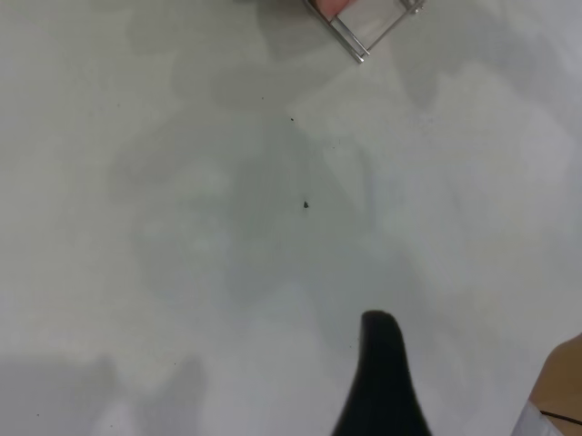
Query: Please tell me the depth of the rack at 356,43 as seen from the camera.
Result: It's about 44.5 centimeters away.
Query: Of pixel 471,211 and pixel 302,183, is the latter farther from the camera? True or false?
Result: false
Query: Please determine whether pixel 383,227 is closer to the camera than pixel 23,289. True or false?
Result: false
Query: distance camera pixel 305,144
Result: Estimated at 40.6 centimeters.
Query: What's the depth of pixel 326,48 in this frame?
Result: It's about 43.5 centimeters away.
